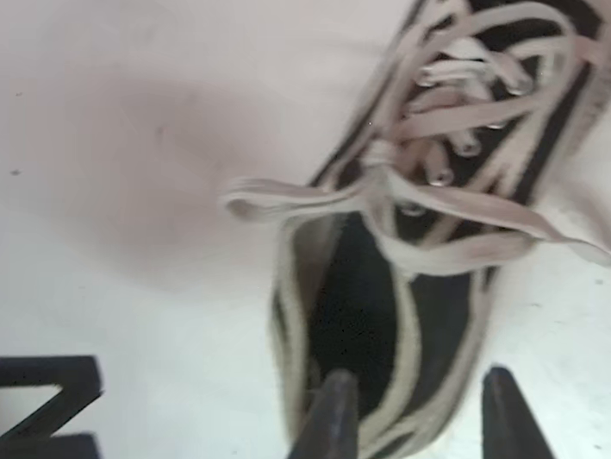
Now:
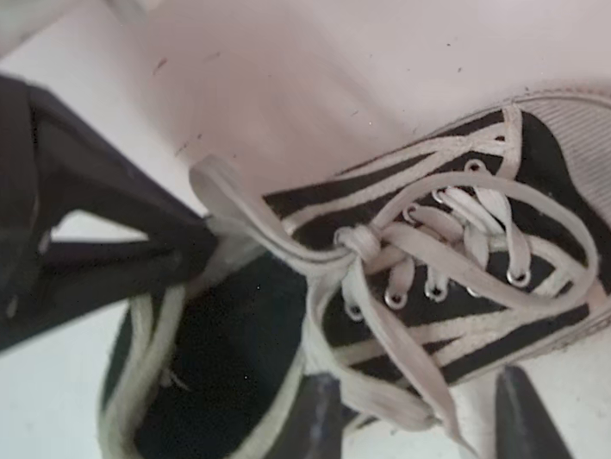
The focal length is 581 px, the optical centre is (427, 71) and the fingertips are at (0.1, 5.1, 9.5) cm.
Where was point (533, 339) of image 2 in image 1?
[566, 120]
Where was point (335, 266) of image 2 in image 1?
[374, 185]
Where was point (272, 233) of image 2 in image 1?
[312, 199]
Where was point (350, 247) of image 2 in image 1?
[375, 162]
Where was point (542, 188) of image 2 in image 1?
[494, 5]
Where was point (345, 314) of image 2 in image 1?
[407, 215]
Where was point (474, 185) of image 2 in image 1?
[442, 48]
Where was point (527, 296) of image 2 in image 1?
[537, 93]
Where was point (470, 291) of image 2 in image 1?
[492, 126]
